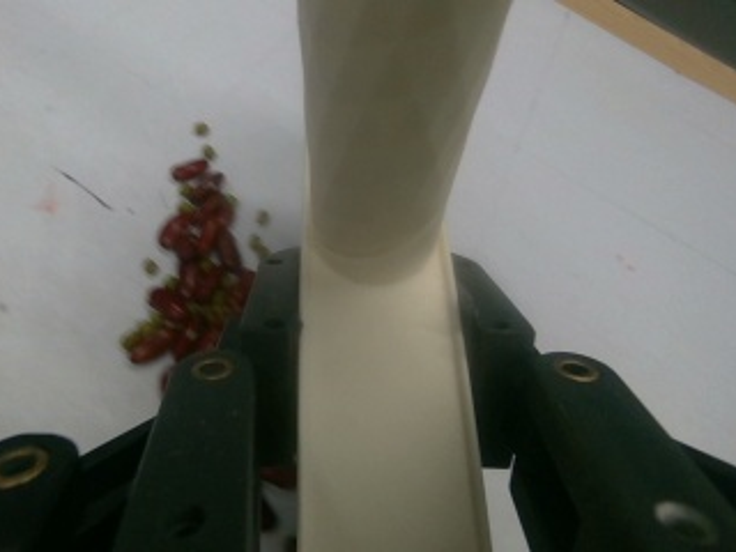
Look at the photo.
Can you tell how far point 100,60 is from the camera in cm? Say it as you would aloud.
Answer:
nineteen centimetres
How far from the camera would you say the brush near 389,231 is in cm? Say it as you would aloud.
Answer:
nine centimetres
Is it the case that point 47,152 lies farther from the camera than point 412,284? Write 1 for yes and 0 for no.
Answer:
1
